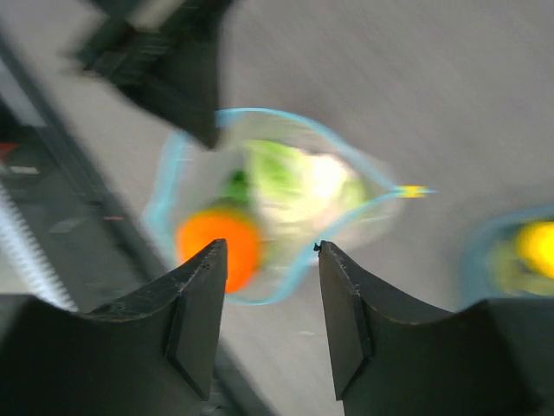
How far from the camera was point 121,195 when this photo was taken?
0.488 meters

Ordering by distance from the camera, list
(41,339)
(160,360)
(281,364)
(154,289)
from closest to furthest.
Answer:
(41,339) → (160,360) → (154,289) → (281,364)

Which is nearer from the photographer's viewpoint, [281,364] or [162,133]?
[281,364]

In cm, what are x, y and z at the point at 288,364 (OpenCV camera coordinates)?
(1.4, 20.9, 45.1)

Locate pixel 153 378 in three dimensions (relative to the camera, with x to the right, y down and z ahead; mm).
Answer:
(-25, 33, 66)

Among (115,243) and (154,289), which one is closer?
(154,289)

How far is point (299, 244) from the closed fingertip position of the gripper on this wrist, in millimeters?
163

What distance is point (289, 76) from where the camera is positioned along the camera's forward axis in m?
0.501

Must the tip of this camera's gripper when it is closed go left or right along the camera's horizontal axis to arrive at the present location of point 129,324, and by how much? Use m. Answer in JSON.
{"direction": "left", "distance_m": 0.020}

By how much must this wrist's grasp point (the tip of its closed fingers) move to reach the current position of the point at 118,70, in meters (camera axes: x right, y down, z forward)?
(-0.082, -0.091, 0.029)

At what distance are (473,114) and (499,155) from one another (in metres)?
0.069

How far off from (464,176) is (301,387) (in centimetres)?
36.6

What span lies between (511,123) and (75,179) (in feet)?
2.081

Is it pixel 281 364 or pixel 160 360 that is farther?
pixel 281 364

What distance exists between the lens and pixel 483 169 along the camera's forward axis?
18.63 inches

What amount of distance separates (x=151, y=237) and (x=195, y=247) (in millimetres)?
254

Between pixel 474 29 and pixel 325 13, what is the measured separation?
224mm

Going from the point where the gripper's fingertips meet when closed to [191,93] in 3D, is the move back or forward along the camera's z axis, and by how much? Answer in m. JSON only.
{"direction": "forward", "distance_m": 0.056}

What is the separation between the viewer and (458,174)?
18.65 inches

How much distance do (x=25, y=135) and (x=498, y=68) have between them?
0.705 m

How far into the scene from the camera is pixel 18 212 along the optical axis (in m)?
0.487

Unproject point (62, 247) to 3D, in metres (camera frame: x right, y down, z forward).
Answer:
(-0.307, 0.057, 0.479)

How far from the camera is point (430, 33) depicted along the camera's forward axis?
50.1 cm

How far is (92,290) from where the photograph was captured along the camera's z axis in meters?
0.470

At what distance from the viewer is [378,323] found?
0.204 ft

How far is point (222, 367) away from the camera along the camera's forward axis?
0.454 metres

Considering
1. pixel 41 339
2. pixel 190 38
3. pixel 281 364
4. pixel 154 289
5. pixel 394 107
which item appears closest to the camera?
pixel 41 339
